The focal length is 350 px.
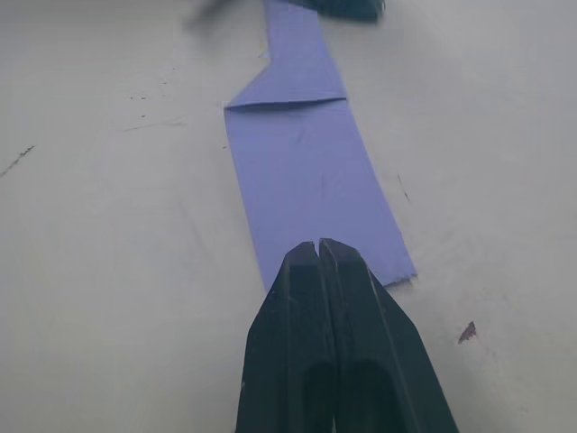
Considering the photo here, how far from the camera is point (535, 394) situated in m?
0.095

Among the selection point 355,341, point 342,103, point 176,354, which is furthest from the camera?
point 342,103

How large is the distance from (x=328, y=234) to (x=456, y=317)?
0.149 ft

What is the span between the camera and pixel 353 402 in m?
0.059

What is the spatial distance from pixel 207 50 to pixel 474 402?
0.165 metres

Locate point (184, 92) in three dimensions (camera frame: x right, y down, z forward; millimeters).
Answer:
(-43, -50, 146)

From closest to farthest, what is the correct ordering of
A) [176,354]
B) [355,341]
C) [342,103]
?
1. [355,341]
2. [176,354]
3. [342,103]

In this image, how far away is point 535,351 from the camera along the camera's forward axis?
101mm

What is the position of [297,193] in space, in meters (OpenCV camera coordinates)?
(0.003, -0.007, 0.117)

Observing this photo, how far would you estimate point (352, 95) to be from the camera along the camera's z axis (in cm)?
14.6

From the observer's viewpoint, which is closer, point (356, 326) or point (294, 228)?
point (356, 326)

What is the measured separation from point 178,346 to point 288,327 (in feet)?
0.173

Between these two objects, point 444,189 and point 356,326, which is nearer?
point 356,326

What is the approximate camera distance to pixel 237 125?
0.136 metres

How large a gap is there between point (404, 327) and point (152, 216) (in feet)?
0.293

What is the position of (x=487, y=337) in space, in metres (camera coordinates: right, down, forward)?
(0.058, 0.036, 0.102)

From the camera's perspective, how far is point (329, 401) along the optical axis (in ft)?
0.198

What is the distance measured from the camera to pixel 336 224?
112 mm

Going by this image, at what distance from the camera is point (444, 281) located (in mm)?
110

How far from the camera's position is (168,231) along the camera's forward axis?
11.7 centimetres

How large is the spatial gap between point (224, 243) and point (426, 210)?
70mm

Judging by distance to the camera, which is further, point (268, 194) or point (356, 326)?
point (268, 194)

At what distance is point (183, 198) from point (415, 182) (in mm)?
83
